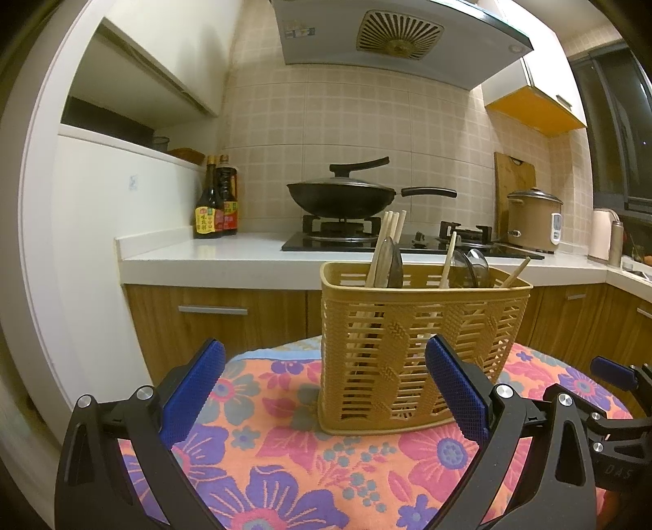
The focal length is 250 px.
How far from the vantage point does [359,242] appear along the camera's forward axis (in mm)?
623

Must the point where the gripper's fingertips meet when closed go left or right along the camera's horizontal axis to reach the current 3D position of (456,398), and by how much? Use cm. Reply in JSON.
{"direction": "right", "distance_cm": 4.8}

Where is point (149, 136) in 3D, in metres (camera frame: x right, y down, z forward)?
(-0.797, -0.605, 0.801)

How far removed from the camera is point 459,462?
5.79 inches

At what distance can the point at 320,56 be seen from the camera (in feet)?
2.516

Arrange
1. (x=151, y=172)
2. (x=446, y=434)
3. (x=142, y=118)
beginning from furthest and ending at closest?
(x=142, y=118) → (x=151, y=172) → (x=446, y=434)

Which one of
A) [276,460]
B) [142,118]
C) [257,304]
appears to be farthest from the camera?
[142,118]

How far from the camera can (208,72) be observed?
63.6 cm

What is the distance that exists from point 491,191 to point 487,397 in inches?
49.26

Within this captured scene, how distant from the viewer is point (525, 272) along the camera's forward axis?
432 millimetres

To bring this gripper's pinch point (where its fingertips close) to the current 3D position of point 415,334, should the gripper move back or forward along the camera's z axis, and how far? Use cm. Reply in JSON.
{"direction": "forward", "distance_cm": 3.6}

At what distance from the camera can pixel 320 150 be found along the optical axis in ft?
3.017

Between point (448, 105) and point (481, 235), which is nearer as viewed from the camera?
point (481, 235)

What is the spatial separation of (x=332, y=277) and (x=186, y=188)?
69.8 cm

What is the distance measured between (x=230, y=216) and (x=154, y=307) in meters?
0.468

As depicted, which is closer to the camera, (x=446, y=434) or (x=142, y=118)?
(x=446, y=434)

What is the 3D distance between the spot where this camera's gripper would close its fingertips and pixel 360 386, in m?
0.081

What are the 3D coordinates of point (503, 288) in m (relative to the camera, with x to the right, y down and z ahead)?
(0.140, 0.014, 0.161)

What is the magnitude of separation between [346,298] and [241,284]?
0.296 meters

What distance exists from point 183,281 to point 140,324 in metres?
0.178

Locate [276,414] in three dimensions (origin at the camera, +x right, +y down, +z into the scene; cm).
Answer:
(-4.9, 14.2, 21.6)

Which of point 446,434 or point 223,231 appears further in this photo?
point 223,231

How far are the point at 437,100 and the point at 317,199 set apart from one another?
841 millimetres

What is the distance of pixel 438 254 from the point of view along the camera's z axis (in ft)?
1.660

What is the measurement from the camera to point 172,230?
0.604 m

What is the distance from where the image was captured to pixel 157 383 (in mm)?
472

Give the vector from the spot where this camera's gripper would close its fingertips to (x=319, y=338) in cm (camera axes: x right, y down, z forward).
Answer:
(-1.0, 6.9, 24.1)
